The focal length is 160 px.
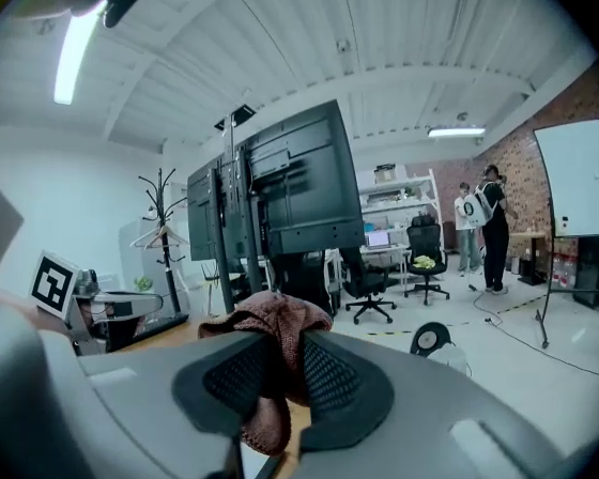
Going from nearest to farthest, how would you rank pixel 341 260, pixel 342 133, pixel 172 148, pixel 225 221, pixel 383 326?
pixel 342 133 → pixel 225 221 → pixel 383 326 → pixel 172 148 → pixel 341 260

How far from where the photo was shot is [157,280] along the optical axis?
1260 mm

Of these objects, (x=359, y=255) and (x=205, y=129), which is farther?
(x=205, y=129)

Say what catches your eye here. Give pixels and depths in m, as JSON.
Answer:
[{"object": "cloth", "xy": [276, 346], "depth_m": 0.094}]

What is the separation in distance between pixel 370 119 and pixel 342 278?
2968 millimetres

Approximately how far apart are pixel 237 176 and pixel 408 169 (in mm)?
3694

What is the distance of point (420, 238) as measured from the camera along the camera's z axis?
2.20 metres

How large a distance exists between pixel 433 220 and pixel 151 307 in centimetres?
306.0

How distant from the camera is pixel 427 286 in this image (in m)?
1.93

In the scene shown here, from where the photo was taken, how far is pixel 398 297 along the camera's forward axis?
214.3cm

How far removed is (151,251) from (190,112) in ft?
6.25

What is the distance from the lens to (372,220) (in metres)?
3.23

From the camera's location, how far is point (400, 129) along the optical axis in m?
2.58

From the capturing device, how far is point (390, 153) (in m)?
2.95

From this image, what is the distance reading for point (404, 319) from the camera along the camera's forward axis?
156.9 centimetres

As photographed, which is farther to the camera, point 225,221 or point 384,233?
point 384,233

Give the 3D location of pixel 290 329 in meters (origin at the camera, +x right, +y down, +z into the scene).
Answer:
(-0.005, 0.059, 0.096)

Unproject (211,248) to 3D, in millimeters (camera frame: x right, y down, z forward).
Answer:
(-565, 54, 942)
